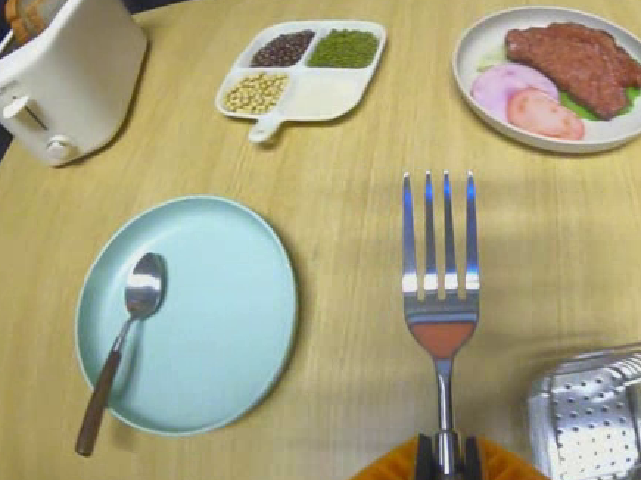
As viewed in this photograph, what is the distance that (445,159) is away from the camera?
15.45 inches

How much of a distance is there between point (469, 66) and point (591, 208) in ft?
0.654

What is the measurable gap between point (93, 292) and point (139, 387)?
0.346ft

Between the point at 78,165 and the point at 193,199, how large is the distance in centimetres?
24.2

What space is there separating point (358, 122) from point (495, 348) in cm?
26.3

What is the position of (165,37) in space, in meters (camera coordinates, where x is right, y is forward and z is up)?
(-0.247, 0.633, 0.333)

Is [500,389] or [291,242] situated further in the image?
[291,242]

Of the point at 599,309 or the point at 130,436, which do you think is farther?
the point at 130,436

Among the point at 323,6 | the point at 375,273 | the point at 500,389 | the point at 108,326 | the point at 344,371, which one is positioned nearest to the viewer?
the point at 500,389

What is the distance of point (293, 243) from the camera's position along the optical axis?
398mm

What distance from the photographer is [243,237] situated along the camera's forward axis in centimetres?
39.7

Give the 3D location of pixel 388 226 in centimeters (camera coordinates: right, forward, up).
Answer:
(5.3, 38.0, 1.3)

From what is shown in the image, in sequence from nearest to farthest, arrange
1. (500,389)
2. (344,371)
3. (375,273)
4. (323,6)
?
(500,389) < (344,371) < (375,273) < (323,6)

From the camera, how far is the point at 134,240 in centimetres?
41.8

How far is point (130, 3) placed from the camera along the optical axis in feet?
2.679

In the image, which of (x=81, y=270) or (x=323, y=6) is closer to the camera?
(x=81, y=270)

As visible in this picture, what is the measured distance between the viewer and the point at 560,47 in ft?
1.244

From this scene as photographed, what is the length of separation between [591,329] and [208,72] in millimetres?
517

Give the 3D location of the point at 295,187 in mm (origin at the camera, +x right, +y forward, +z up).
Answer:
(-23, 424, 52)

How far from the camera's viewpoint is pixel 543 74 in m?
0.388

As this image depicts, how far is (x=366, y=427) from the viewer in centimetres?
31.3

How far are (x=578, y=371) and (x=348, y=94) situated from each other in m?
0.343

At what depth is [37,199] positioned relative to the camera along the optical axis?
531mm
